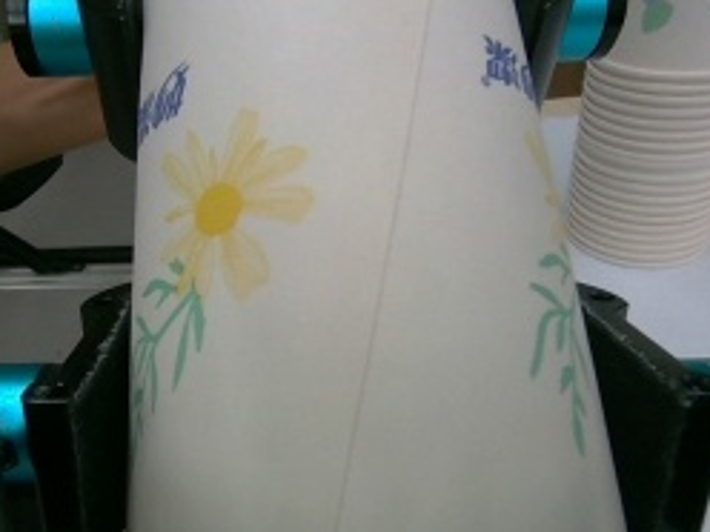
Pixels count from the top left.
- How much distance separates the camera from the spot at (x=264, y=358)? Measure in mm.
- approximately 54 millimeters
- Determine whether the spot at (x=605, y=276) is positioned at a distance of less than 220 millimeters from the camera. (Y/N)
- N
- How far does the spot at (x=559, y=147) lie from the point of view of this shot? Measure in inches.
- approximately 17.5 inches
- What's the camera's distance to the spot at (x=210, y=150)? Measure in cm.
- approximately 5.8 centimeters
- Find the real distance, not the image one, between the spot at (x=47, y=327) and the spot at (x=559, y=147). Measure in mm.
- approximately 1006 millimeters
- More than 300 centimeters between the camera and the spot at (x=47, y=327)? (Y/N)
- N
